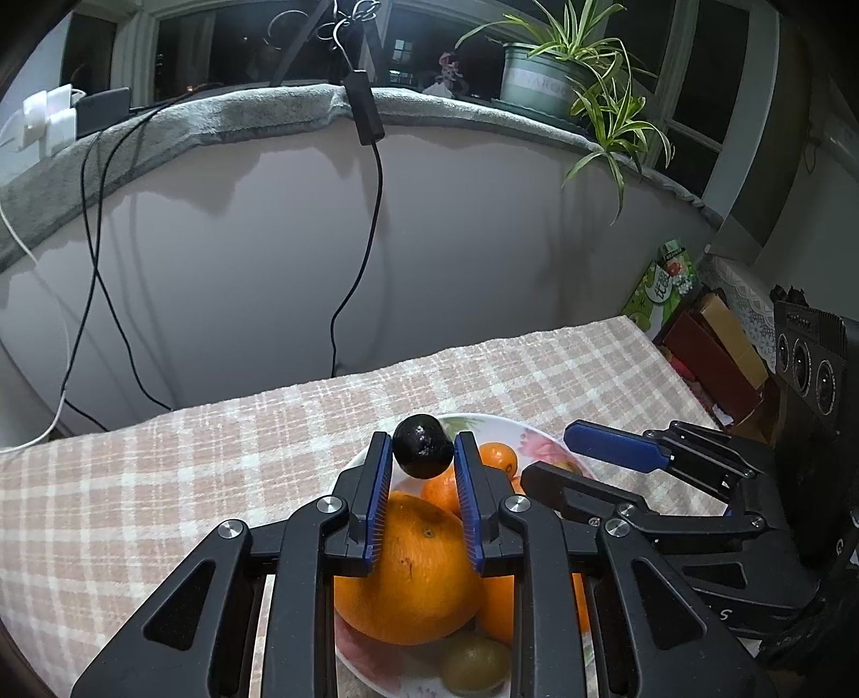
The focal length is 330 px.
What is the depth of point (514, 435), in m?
0.200
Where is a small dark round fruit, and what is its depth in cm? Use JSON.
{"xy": [422, 444], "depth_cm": 11.2}
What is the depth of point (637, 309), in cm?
70.2
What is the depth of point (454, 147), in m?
0.288
